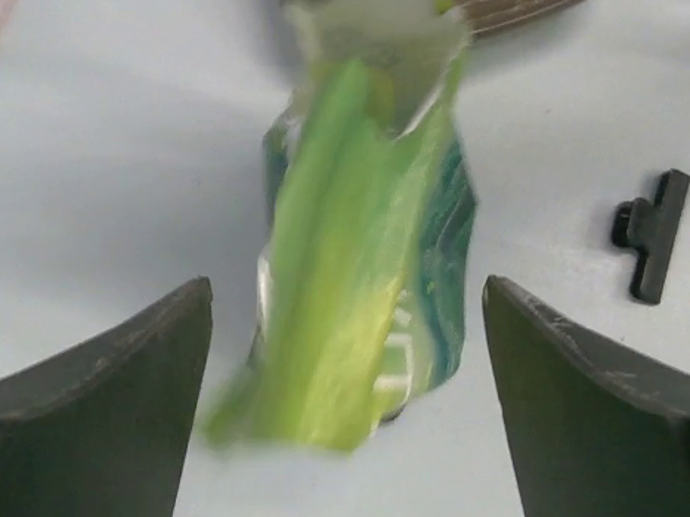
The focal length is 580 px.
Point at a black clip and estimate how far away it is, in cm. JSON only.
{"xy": [644, 226], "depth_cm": 41.4}
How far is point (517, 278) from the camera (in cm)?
42.9
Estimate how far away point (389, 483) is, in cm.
40.5
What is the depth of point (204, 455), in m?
0.422
